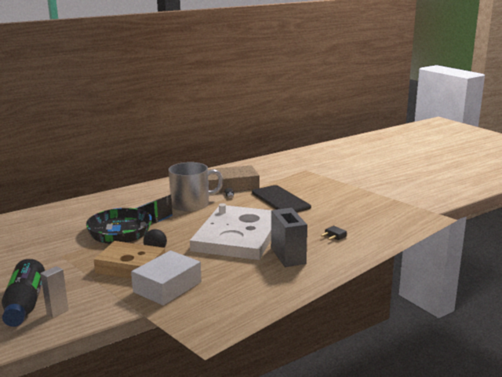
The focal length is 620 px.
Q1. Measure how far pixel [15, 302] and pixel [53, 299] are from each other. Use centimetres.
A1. 5 cm

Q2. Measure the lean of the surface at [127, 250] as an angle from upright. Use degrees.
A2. 90°

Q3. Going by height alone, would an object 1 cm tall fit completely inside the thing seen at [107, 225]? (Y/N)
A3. Y

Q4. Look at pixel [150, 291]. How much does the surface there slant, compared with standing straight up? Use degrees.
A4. 0°

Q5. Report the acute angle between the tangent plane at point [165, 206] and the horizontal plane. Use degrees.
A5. 90°

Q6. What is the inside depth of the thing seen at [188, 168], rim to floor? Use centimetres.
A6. 8 cm

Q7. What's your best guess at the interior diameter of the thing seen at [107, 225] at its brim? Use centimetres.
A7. 12 cm

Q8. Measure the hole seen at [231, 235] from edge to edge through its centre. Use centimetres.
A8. 4 cm

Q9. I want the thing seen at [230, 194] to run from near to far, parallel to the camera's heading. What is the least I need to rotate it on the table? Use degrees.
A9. 9°

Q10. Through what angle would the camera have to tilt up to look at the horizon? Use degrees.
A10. 22°

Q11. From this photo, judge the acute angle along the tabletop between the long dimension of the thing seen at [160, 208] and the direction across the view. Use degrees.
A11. 37°

